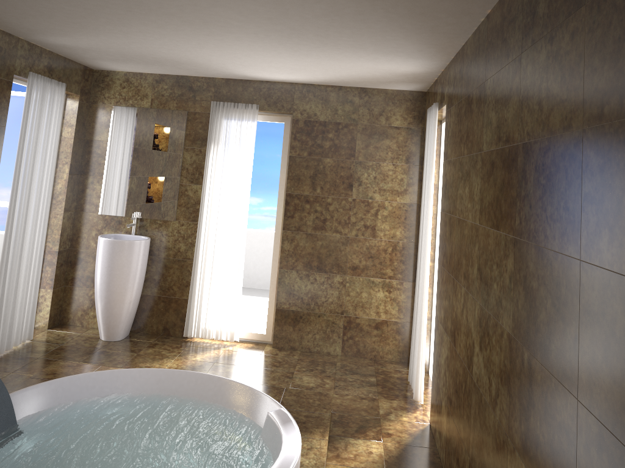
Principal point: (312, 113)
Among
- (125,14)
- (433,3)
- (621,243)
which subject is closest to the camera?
(621,243)

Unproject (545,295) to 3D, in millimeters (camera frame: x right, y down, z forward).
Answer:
(730, 573, 1654)

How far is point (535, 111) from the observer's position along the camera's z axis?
187 cm

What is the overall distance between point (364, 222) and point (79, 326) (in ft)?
9.49

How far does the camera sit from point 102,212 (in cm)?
516

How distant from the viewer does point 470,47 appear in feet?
10.2

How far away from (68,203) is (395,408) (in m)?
3.44

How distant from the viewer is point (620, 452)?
115cm

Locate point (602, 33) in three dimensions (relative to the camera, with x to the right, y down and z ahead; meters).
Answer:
(0.76, -0.21, 1.39)

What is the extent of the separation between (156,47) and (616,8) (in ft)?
11.3

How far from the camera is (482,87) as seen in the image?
2.72 metres

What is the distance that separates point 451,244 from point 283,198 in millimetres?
2218

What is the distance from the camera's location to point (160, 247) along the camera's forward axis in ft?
16.6

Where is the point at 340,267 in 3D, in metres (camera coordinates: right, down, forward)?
(0.26, 1.45, 4.92)

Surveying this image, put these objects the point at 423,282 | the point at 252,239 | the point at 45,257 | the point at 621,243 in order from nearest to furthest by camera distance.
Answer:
the point at 621,243 → the point at 423,282 → the point at 45,257 → the point at 252,239

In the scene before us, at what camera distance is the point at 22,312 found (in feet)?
14.3

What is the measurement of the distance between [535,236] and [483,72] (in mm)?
1138

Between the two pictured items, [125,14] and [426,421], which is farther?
[426,421]

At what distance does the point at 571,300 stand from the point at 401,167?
3.53 meters

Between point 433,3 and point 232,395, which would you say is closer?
point 433,3

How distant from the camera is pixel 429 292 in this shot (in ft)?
15.2

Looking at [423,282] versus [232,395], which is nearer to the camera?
[232,395]

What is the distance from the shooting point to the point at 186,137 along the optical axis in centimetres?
520
